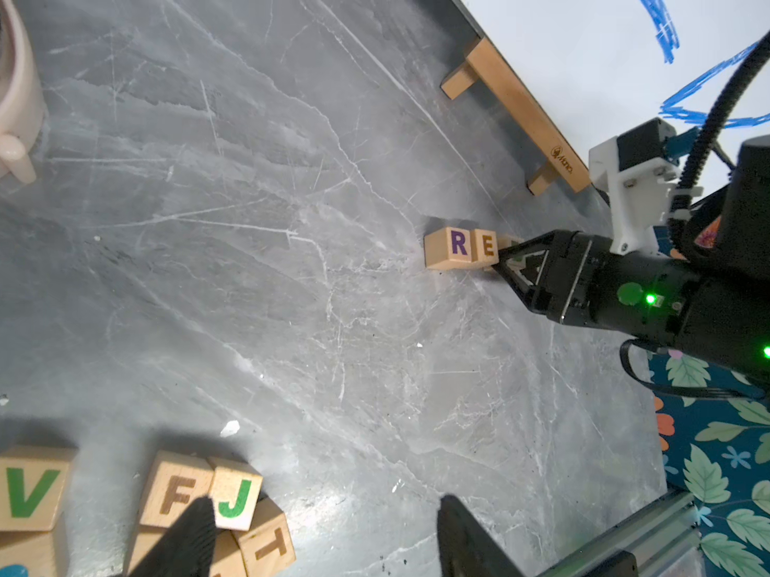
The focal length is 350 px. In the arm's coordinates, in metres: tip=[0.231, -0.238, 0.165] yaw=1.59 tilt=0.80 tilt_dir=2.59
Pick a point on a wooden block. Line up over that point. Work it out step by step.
Wooden block: at (30, 472)
Where the gripper would land: (216, 439)
Offset right in the image ≈ -0.088 m
Offset up in the image ≈ -0.004 m
Image right, in the arm's axes = (cos(yaw), sin(yaw)) = (cos(1.59), sin(1.59)) = (-0.019, 1.000)
Image up, in the arm's axes = (-sin(yaw), cos(yaw)) = (-1.000, -0.019)
Move = offset right × image right + offset up × image up = -0.088 × (-0.019, 1.000) + (-0.004) × (-1.000, -0.019) = (0.006, -0.088) m
New position = tip + move = (0.231, -0.238) + (0.006, -0.088) = (0.237, -0.326) m
Distance to move = √(0.006² + (-0.088)²) = 0.088 m
Already lined up (within 0.02 m)? 0.088 ≥ 0.02, so no
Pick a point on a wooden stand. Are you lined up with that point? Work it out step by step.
Wooden stand: at (486, 66)
Where the gripper would land: (216, 439)
Offset right in the image ≈ 0.221 m
Offset up in the image ≈ 0.313 m
Image right, in the arm's axes = (cos(yaw), sin(yaw)) = (cos(1.59), sin(1.59)) = (-0.019, 1.000)
Image up, in the arm's axes = (-sin(yaw), cos(yaw)) = (-1.000, -0.019)
Move = offset right × image right + offset up × image up = 0.221 × (-0.019, 1.000) + 0.313 × (-1.000, -0.019) = (-0.317, 0.215) m
New position = tip + move = (0.231, -0.238) + (-0.317, 0.215) = (-0.086, -0.023) m
Distance to move = √((-0.317)² + 0.215²) = 0.383 m
Lined up (within 0.02 m)? 0.383 ≥ 0.02, so no
